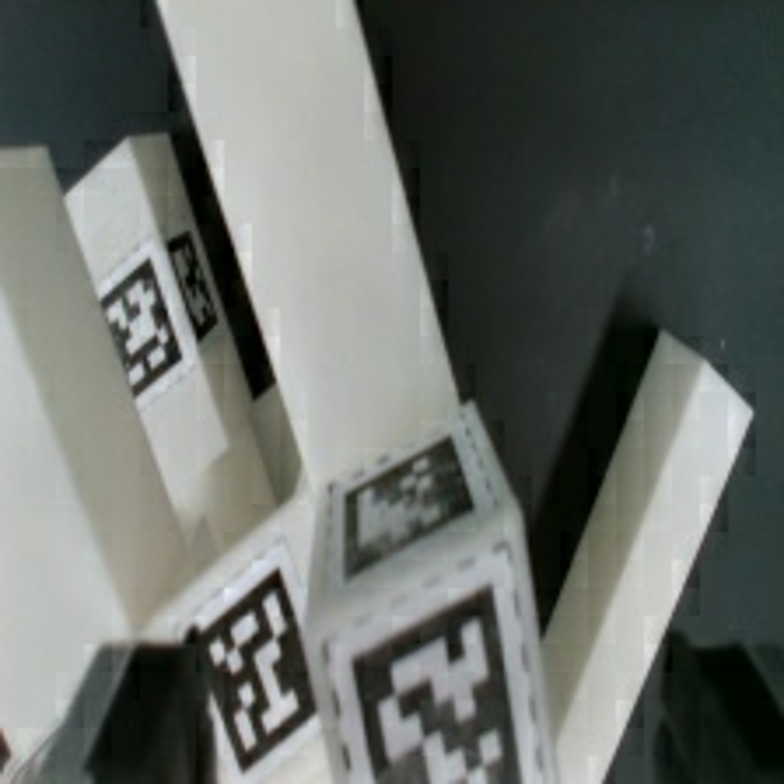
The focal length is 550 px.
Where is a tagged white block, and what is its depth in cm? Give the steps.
Position in the image: (421, 635)
Endpoints: (310, 620), (528, 592)
Apparent span = √((528 − 310)² + (620 − 592)²) = 220 px
Real span ≈ 2.9 cm
Distance = focal length × real span / apparent span = 550 × 2.9 / 220 = 7.2 cm
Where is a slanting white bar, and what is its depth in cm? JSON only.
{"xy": [684, 432], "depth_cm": 18.1}
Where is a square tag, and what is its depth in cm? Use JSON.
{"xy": [250, 638], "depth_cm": 11.3}
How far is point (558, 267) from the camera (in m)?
0.202
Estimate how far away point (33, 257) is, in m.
0.109
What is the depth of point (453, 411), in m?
0.103
